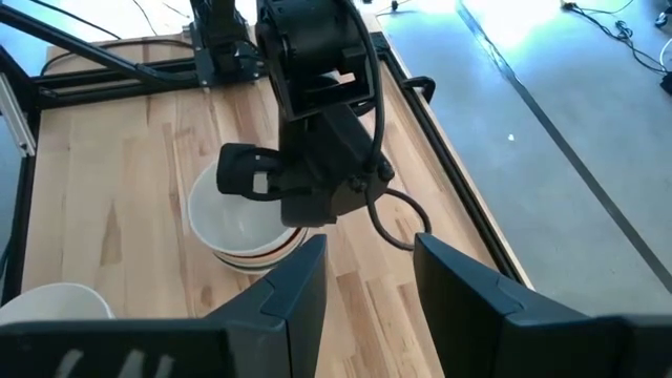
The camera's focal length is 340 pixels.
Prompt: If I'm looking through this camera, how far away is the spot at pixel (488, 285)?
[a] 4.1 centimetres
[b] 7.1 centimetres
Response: b

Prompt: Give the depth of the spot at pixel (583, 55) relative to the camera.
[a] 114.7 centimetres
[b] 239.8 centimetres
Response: b

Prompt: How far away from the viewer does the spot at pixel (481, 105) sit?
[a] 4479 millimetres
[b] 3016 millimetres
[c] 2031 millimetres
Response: c

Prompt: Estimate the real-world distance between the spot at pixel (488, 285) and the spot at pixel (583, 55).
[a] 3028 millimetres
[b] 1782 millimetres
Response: a

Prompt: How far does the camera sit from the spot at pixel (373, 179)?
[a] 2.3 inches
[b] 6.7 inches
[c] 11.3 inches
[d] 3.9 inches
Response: c

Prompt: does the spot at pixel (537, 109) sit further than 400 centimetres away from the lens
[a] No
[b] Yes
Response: a

